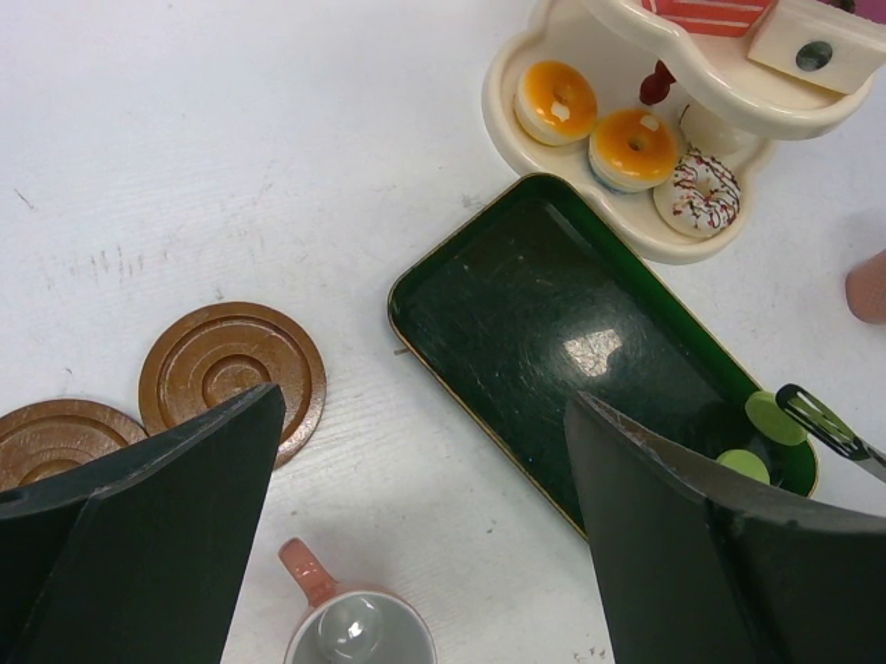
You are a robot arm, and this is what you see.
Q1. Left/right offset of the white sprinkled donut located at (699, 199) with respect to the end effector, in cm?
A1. 20.3 to the right

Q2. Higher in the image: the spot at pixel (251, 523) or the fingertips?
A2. the fingertips

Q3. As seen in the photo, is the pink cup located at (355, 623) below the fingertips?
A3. yes

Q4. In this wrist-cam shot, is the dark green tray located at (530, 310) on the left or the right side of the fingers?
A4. right

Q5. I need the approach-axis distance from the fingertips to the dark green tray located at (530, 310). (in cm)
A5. 18.8

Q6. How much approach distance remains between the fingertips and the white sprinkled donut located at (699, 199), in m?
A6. 0.272

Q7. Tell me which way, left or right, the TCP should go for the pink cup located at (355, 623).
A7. left

